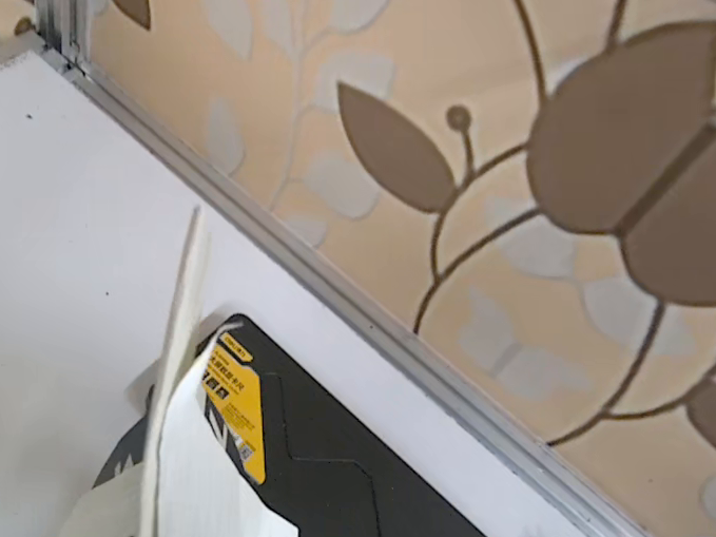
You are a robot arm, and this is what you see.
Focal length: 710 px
How far into the scene is point [110, 284], counting from the camera? (in metres) Tell me briefly.
Roughly 0.459 meters from the viewpoint.
What's the z-distance of the flat case located at [373, 526] from the camera? (in metres) Tell me briefly.
Estimated at 0.399 meters.
the camera and point [564, 515] less than 0.6 meters apart? Reply YES or NO.
YES
